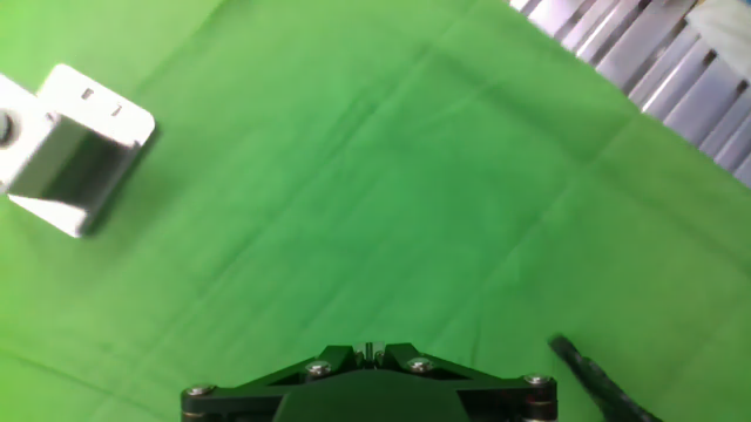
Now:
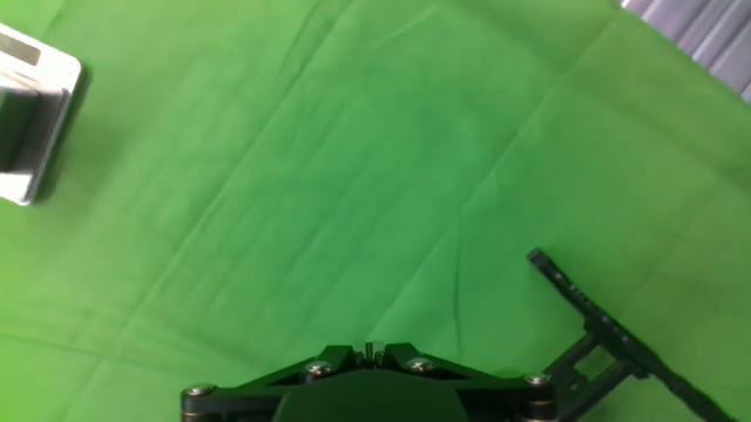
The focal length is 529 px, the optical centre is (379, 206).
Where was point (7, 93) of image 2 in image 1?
[88, 131]
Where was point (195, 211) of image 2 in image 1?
[226, 260]
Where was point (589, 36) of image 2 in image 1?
[610, 135]
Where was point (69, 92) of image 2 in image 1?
[140, 143]
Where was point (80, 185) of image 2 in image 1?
[129, 225]
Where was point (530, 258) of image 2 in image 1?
[550, 342]
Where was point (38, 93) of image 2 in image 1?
[113, 140]
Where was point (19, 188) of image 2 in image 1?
[73, 221]
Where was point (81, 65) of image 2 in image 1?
[155, 122]
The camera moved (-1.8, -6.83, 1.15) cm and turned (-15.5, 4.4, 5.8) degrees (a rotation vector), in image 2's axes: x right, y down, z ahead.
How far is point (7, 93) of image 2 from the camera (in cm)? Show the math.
Same point in image 1: (88, 131)
Lens distortion: small
With the camera's turn undone = (88, 131) rotated by (15.5, -4.4, -5.8) degrees = (-7, 5)
Parallax in y = 5 - 93 = -88 px
Pixels from centre = 5 - 206 = -201 px
Depth = (focal length × move down - pixels from centre × move ahead) / parallax = (529 × (-6.83) - (-201) × 1.15) / (-88) = (-3613.07 - (-231.15)) / (-88) = -3381.92 / (-88) = 38.4 cm
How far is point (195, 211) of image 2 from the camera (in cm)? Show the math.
Same point in image 1: (226, 260)
Lens distortion: small
With the camera's turn undone = (226, 260) rotated by (15.5, -4.4, -5.8) degrees = (179, 134)
Parallax in y = 134 - 211 = -77 px
Pixels from centre = 134 - 206 = -72 px
Depth = (focal length × move down - pixels from centre × move ahead) / parallax = (529 × (-6.83) - (-72) × 1.15) / (-77) = (-3613.07 - (-82.8)) / (-77) = -3530.27 / (-77) = 45.8 cm
